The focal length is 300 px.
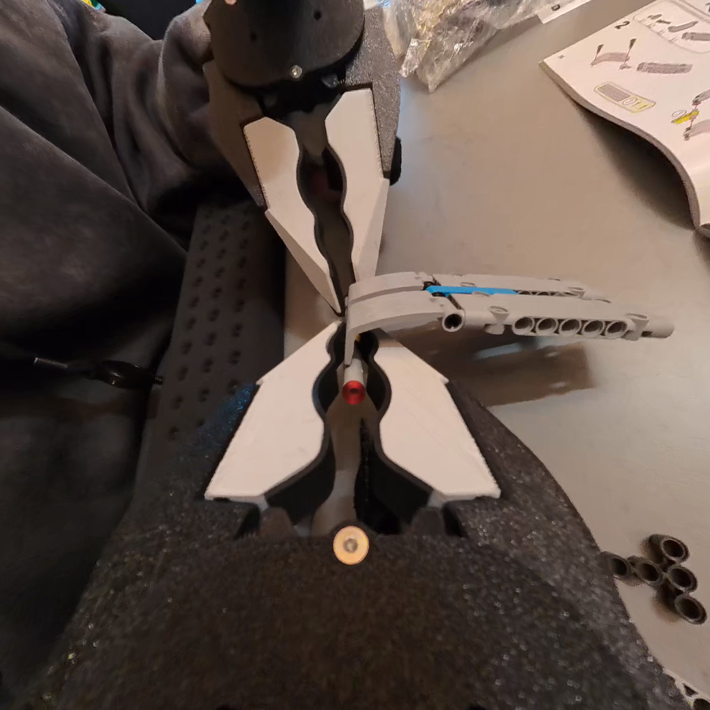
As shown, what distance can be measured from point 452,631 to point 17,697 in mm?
265

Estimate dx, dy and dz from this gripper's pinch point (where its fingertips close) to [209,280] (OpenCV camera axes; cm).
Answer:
(-11.9, -4.6, 9.4)

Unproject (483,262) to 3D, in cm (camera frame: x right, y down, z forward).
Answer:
(7.7, -5.5, 17.8)

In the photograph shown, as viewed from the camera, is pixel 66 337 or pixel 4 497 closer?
pixel 4 497

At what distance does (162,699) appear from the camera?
37mm

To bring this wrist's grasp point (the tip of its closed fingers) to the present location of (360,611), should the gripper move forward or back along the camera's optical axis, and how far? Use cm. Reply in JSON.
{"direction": "back", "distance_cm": 10.8}

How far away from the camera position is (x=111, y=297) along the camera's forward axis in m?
0.226

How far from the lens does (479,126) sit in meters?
0.222

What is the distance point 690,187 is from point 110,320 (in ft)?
1.182

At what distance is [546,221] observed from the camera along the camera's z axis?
0.172 m

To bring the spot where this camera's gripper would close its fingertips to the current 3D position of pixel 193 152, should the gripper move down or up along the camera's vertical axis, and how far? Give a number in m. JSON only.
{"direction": "up", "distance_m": 0.163}

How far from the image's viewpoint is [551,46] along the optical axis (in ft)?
0.735

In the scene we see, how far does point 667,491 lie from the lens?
110 mm

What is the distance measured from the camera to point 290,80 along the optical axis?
138mm

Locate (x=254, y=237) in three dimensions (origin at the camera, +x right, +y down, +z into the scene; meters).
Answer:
(-0.083, -0.097, 0.247)

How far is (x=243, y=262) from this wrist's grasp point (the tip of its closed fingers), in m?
0.136

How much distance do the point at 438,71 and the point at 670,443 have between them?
0.310m

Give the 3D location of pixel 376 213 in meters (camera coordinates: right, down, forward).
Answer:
(0.011, -0.070, 0.147)

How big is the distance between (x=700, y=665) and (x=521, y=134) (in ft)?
0.888

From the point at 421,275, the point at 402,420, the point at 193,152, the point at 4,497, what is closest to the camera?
the point at 402,420

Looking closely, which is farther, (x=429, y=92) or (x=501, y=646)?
(x=429, y=92)

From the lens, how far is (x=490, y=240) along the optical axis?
181 millimetres

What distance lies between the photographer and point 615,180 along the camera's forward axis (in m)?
0.164

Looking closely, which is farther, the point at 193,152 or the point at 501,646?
the point at 193,152

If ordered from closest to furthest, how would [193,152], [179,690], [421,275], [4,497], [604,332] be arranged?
[179,690] → [604,332] → [421,275] → [4,497] → [193,152]

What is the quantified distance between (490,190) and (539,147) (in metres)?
0.040
